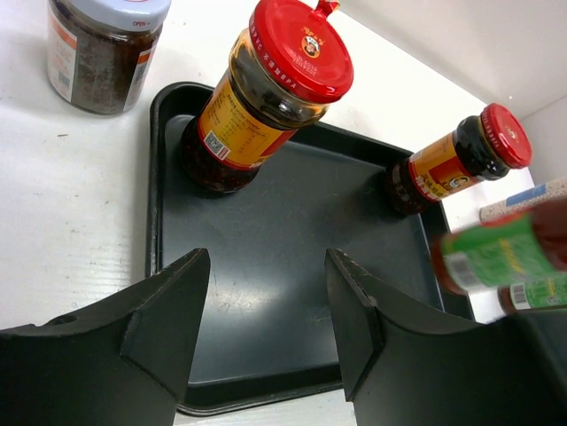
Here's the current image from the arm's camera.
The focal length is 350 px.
left/right distance from the fingertips to the red-capped jar at 290,66 11mm to the right
In the approach direction, what's the distance between the fingertips and the red-capped jar at 290,66? roughly 83mm
Tell me how far the end effector's fingertips are from the black tray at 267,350. roughly 134mm
